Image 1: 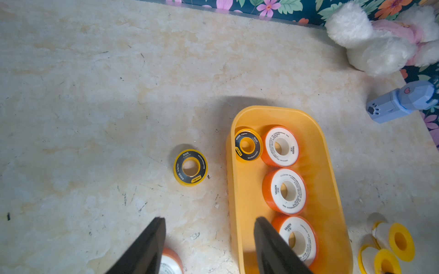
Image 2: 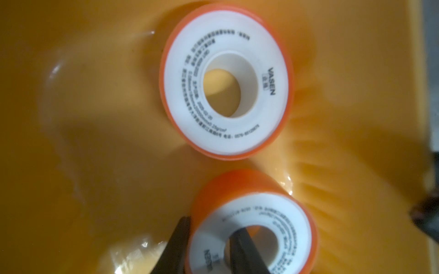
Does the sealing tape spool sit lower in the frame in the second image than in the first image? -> No
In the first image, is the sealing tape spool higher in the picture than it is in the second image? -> No
